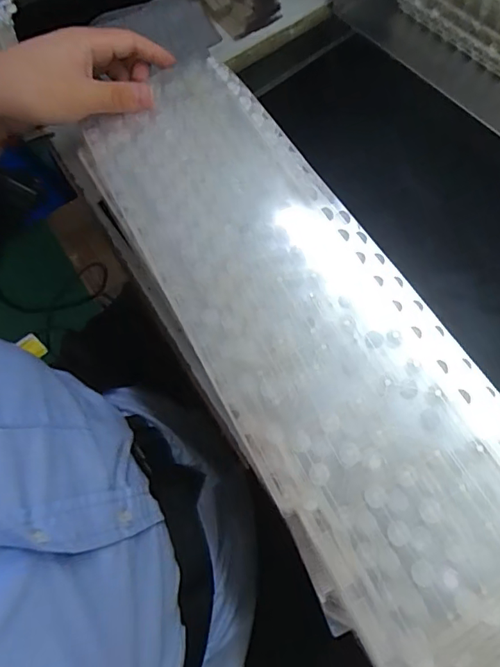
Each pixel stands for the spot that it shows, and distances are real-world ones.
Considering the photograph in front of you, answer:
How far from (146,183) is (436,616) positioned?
301 mm

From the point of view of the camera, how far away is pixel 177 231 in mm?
322

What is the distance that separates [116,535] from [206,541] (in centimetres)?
12.2

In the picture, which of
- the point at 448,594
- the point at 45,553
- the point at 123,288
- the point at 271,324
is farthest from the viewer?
the point at 123,288

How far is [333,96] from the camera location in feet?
1.581

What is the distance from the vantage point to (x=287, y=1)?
49.9cm

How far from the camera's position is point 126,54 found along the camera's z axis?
0.373 metres

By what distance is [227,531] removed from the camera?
43.7cm

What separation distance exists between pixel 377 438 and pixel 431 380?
0.043m

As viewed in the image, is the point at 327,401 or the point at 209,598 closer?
the point at 327,401

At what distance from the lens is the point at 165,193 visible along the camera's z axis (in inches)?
13.13

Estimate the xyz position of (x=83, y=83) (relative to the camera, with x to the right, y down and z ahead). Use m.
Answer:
(-0.123, -0.186, 0.348)

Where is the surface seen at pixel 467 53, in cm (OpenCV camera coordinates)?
(21.9, -28.2, 43.3)

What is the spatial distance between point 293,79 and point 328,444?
0.380 metres

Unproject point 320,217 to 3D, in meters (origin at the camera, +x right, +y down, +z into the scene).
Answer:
(0.046, -0.076, 0.302)

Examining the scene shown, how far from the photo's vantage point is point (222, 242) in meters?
0.312

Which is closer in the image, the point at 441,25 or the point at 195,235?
the point at 195,235

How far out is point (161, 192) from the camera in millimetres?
334

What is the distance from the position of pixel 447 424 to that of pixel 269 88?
375 mm

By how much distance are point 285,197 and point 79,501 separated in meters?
0.218

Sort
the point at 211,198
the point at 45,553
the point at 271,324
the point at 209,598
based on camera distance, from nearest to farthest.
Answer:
the point at 45,553 < the point at 271,324 < the point at 211,198 < the point at 209,598

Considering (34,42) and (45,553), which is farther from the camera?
(34,42)

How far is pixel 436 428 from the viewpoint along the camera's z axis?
255 millimetres
